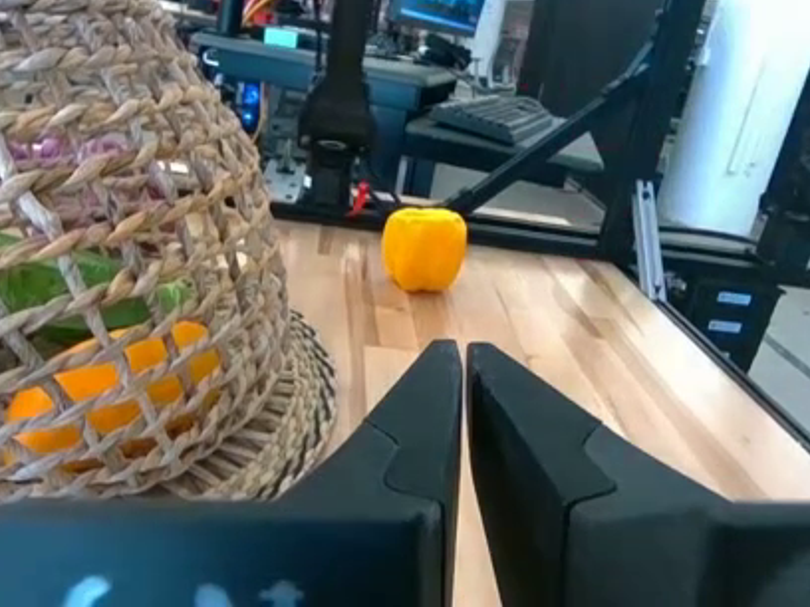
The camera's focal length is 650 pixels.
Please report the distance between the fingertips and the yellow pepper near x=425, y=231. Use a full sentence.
The straight-line distance between the gripper tips and the yellow pepper near x=425, y=231 is 38.7 cm.

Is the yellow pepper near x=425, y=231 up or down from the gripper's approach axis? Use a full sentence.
For pointing at the yellow pepper near x=425, y=231, the required vertical shift in the gripper's own frame is down.

